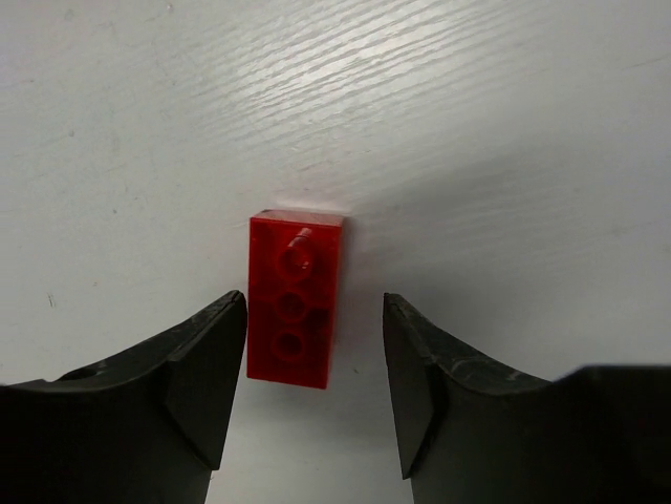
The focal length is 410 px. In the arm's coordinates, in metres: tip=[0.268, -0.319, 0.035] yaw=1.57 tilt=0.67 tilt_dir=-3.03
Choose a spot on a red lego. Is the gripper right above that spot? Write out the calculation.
Red lego: at (295, 246)
Going straight down, the gripper lands at: (312, 302)
Error right in the image ≈ -0.005 m
Error up in the image ≈ 0.021 m
Image right, in the arm's axes = (cos(yaw), sin(yaw)) = (cos(1.57), sin(1.57)) = (0.001, 1.000)
Image up, in the arm's axes = (-sin(yaw), cos(yaw)) = (-1.000, 0.001)
Move = error right * image right + error up * image up = -0.005 * (0.001, 1.000) + 0.021 * (-1.000, 0.001) = (-0.021, -0.005) m
Goal = tip + move = (0.268, -0.319) + (-0.021, -0.005) = (0.247, -0.324) m
Length of the move = sqrt((-0.021)^2 + (-0.005)^2) = 0.022 m
Lined up (within 0.02 m)? 0.022 >= 0.02, so no
